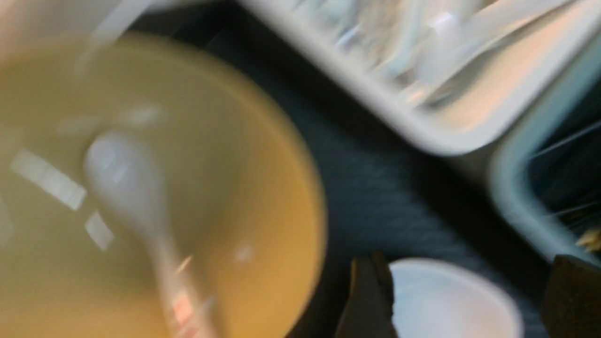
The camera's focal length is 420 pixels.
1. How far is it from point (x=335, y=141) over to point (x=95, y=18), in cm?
I get 20.1 centimetres.
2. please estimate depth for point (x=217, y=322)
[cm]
Close to 27.9 centimetres.
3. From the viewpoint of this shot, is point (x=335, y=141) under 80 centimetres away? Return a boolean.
true
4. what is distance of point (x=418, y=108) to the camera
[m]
Somewhere near 0.263 metres.
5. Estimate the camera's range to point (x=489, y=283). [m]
It's about 0.341 metres away.
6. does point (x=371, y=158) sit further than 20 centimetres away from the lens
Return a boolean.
true
